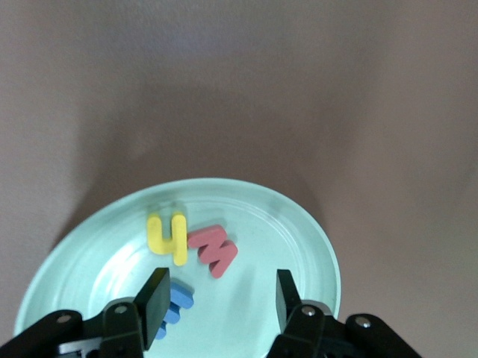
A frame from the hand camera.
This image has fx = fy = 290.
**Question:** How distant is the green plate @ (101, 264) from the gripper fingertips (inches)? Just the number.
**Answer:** 3.0

